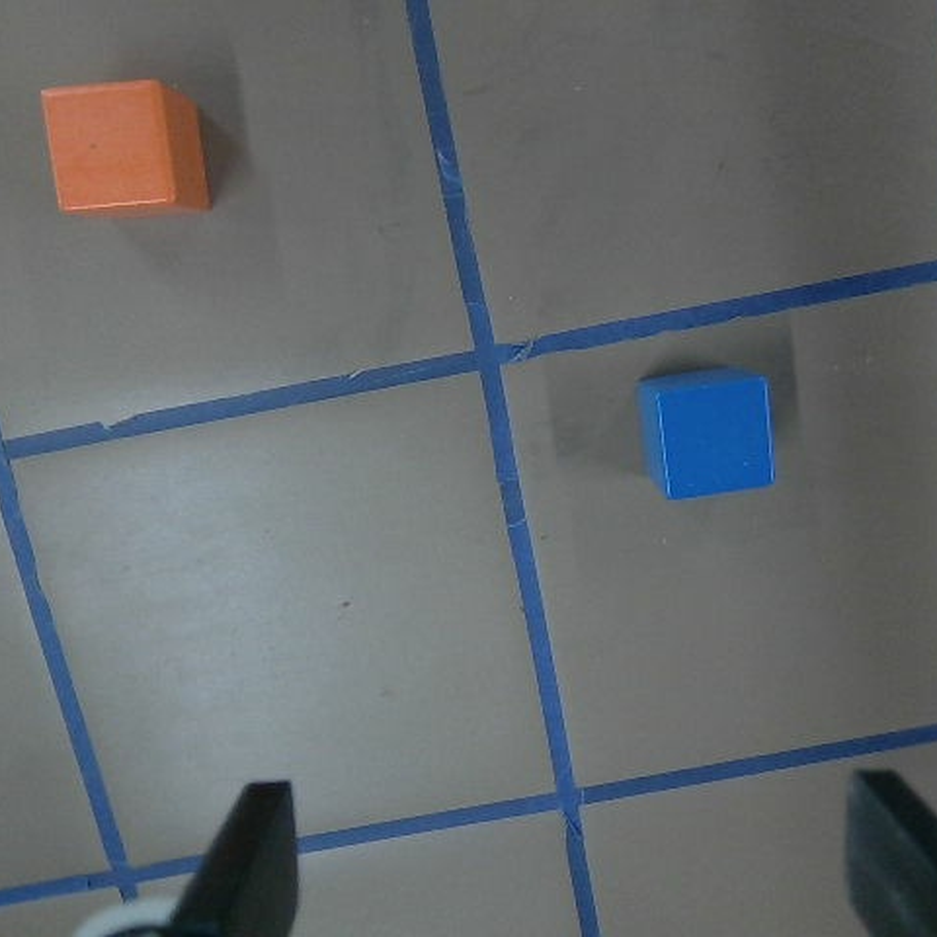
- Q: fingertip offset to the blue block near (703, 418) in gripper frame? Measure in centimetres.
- To get to the blue block near (703, 418): 7.5 centimetres right, 5.3 centimetres up and 23.6 centimetres forward.
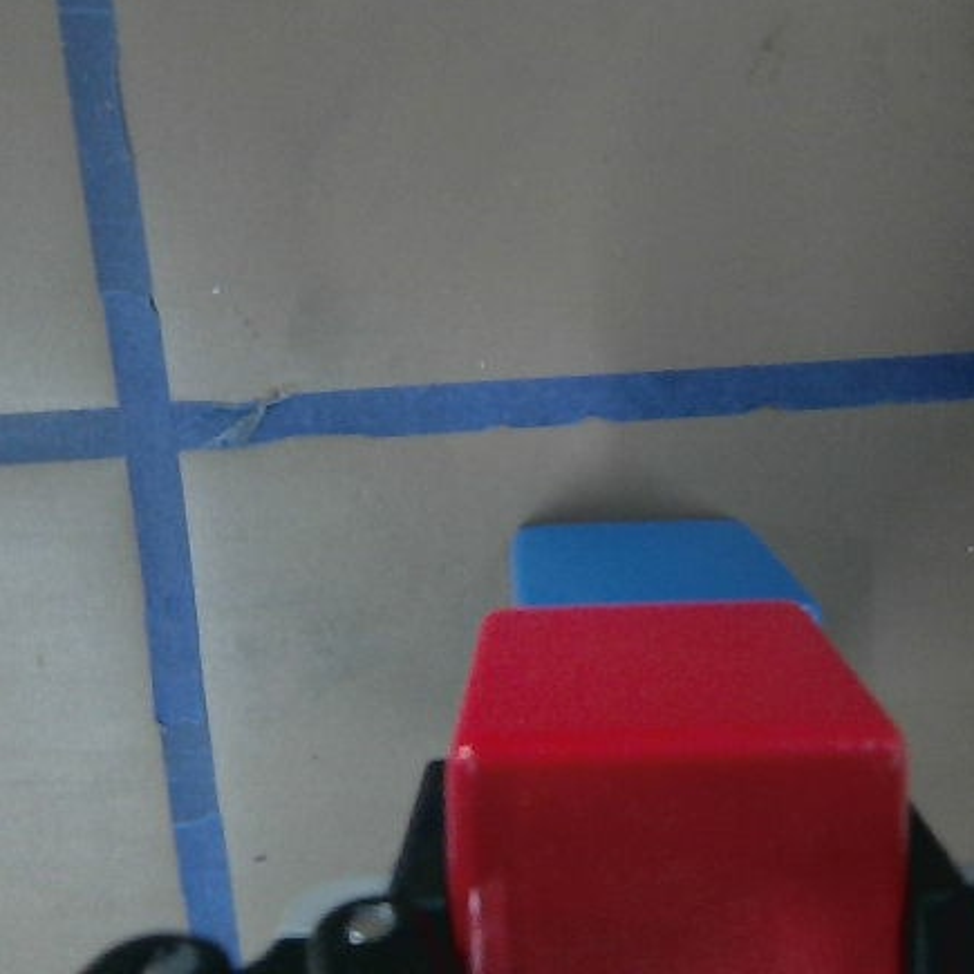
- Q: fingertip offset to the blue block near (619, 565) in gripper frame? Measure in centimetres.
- To get to the blue block near (619, 565): 0.4 centimetres left, 3.1 centimetres up and 3.3 centimetres forward.
